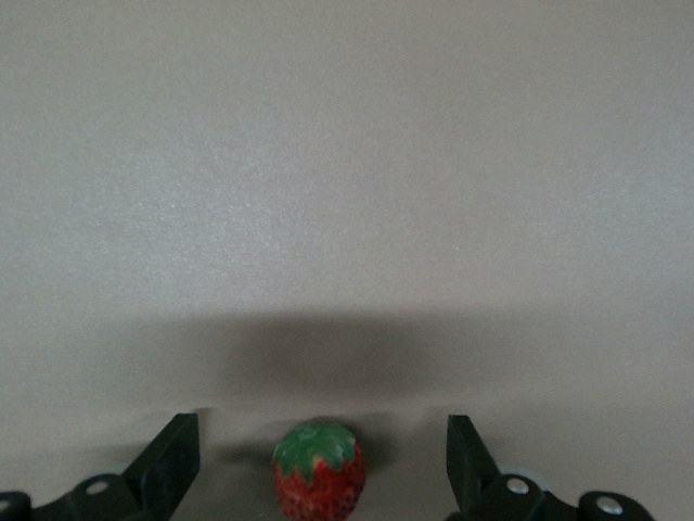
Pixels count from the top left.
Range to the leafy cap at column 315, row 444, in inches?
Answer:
around 5.6 inches
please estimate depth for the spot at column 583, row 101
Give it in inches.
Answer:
around 6.9 inches
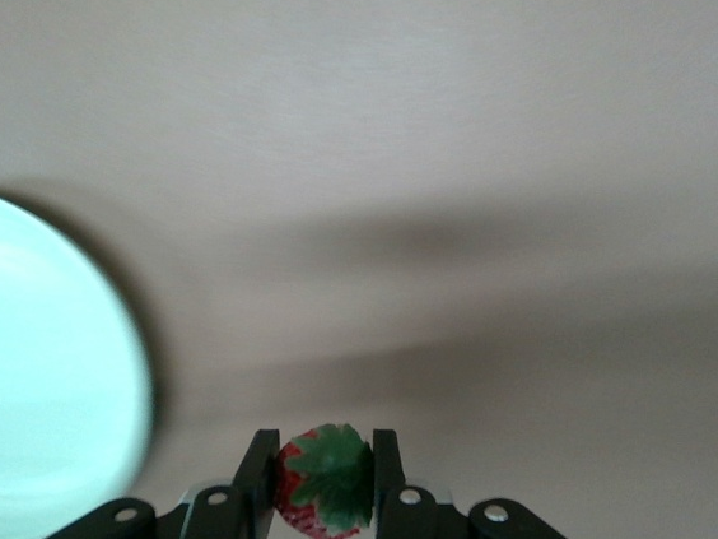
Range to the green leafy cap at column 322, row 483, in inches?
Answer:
around 5.4 inches
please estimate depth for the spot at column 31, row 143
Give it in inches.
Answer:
around 9.7 inches
